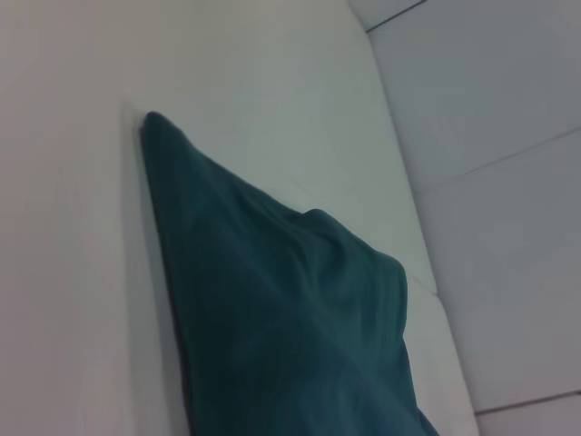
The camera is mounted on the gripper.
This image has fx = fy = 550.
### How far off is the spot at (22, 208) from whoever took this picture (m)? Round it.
Approximately 0.24 m.

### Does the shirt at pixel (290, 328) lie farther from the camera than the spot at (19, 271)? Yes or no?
Yes.

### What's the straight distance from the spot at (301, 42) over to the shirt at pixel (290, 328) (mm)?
Approximately 501 mm.

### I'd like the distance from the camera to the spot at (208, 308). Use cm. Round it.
Approximately 29 cm.

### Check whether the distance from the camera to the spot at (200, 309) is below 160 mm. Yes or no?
No.

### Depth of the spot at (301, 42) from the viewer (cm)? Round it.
Approximately 71 cm.

